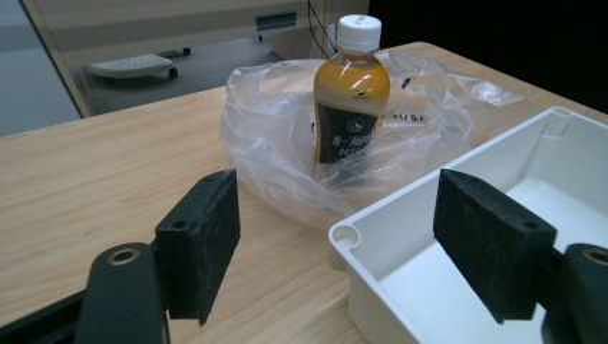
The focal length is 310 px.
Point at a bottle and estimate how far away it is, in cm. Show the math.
Position in the image: (352, 76)
Edge pixels: (314, 89), (389, 89)
Size in pixels = 389 − 314 = 75 px
Physical size ≈ 5.5 cm
Depth = focal length × physical size ÷ size in pixels = 310 × 5.5 ÷ 75 = 22.7 cm
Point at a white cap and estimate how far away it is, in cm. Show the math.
Position in the image: (360, 26)
Edge pixels: (337, 32), (380, 32)
Size in pixels = 380 − 337 = 43 px
Physical size ≈ 2.9 cm
Depth = focal length × physical size ÷ size in pixels = 310 × 2.9 ÷ 43 = 20.9 cm
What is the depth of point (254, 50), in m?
2.15
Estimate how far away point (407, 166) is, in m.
0.22
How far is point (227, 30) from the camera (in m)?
1.39
